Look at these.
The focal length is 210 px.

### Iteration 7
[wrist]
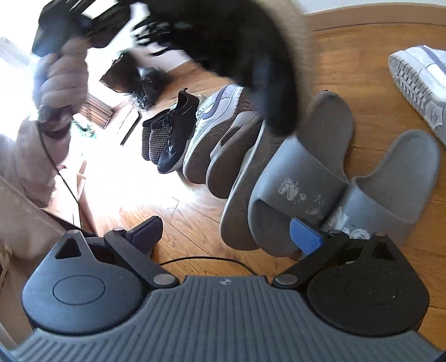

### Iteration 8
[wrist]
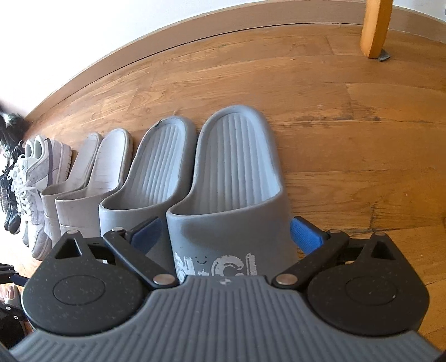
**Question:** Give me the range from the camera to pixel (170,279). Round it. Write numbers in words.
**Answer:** Six centimetres.

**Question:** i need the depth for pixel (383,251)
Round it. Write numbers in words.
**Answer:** Seven centimetres.

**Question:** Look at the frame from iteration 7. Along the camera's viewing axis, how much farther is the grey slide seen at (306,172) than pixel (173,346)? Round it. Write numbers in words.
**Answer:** Twenty-one centimetres.

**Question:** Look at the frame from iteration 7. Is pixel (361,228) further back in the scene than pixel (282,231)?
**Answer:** No.

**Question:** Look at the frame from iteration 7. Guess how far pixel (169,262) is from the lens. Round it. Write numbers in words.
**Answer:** Fifty-four centimetres.

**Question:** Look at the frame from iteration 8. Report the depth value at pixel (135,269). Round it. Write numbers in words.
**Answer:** Seven centimetres.

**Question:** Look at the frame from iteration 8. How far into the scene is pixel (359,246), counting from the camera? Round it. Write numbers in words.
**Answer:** Eight centimetres.

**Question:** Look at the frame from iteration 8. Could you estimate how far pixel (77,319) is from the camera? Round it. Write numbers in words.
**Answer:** Four centimetres.

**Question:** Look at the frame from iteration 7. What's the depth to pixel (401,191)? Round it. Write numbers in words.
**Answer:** Twenty-two centimetres.

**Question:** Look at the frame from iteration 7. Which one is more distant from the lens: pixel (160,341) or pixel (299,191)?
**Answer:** Pixel (299,191).

